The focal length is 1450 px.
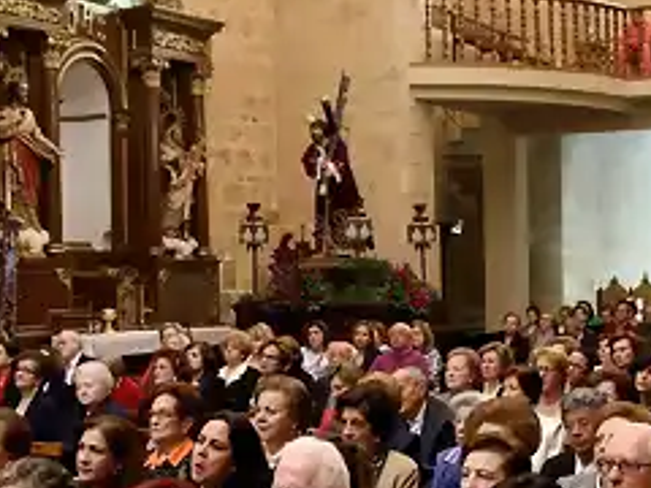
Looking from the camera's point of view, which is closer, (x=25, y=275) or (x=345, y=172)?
(x=25, y=275)

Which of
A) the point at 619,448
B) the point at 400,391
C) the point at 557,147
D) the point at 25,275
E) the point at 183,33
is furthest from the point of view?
the point at 557,147

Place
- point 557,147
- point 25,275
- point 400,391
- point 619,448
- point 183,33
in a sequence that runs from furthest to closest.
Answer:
1. point 557,147
2. point 183,33
3. point 25,275
4. point 400,391
5. point 619,448

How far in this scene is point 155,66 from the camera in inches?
597

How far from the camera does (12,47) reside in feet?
44.3

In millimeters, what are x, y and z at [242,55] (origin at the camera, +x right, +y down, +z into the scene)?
(-991, -2253, 17363)

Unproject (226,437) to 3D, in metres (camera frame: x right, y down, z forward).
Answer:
(-0.33, 0.64, 4.73)

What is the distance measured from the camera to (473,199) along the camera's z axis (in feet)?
67.6

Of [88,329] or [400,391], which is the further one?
[88,329]

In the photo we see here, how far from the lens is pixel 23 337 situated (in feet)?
41.7

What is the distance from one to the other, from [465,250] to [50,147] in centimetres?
872

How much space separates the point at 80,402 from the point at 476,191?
13.7 m

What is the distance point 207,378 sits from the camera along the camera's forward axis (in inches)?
355

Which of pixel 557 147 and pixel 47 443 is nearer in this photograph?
pixel 47 443

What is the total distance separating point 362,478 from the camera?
4252mm

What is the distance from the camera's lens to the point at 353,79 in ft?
57.1

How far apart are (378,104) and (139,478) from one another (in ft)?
41.5

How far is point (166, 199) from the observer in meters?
15.4

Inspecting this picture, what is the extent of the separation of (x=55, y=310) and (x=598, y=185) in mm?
12069

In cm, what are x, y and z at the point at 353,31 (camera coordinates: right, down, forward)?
(34, -255, 1739)

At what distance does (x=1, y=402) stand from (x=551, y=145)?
14866mm

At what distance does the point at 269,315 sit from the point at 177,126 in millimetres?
2562

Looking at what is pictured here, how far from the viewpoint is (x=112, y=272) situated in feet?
46.5
